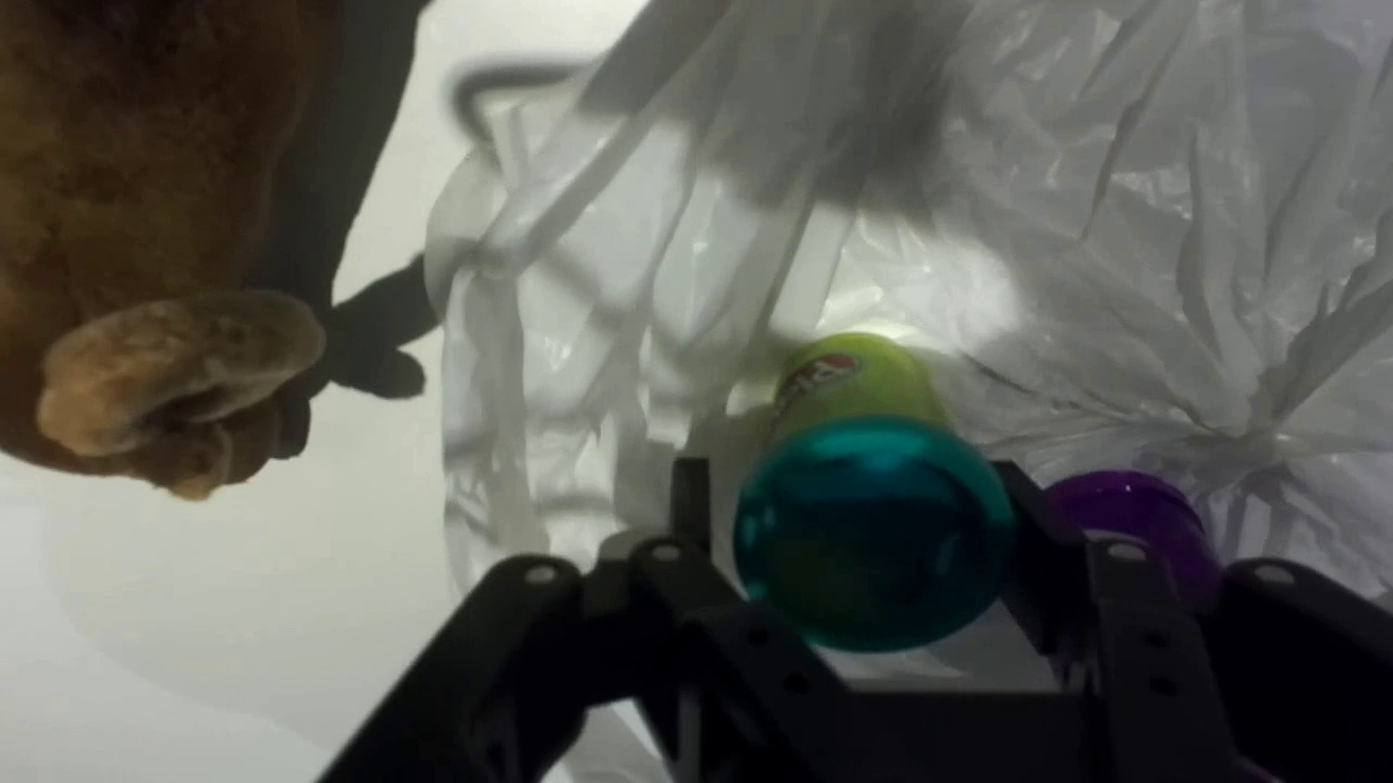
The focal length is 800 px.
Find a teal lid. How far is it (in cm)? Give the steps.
Position in the image: (871, 544)
Edges: (734, 533), (1013, 533)
Span in pixels = 1013 − 734 = 279 px
Physical span ≈ 4.8 cm
Distance = focal length × physical span / span in pixels = 800 × 4.8 / 279 = 13.8 cm
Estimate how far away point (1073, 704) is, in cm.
9.4
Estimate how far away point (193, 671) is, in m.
0.274
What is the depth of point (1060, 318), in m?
0.173
